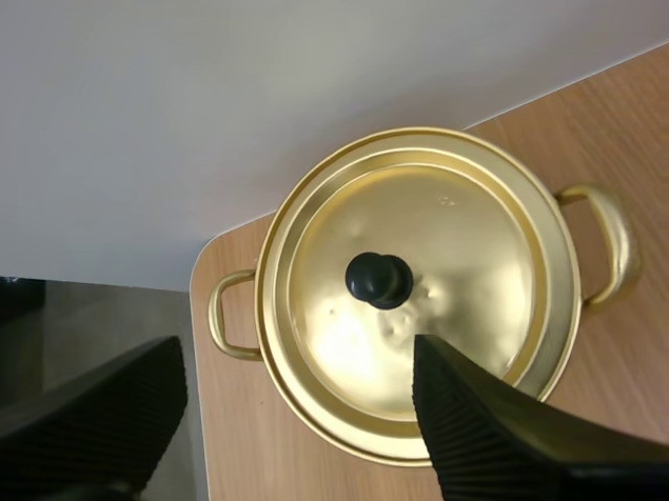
Prompt: For my depth test, please say which of point (x=67, y=66) and point (x=214, y=231) is the farther object.
a) point (x=67, y=66) b) point (x=214, y=231)
Response: b

Prompt: Point (x=630, y=209) closer than the knob at (x=378, y=278)?
a) No b) Yes
Response: a

Prompt: How far off is point (x=595, y=383) from whoever took this picture?
a) 4 inches b) 9 inches
Response: b

Prompt: Camera-wise, point (x=55, y=353) or point (x=485, y=76), which is closer?
a) point (x=55, y=353) b) point (x=485, y=76)
Response: b

